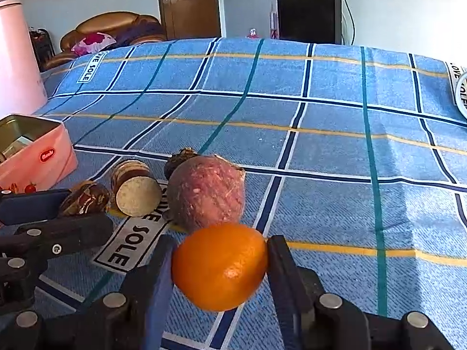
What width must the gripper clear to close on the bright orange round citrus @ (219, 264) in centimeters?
3.6
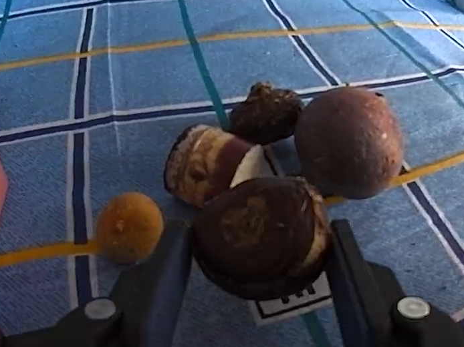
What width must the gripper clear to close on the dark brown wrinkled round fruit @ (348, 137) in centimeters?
4.5
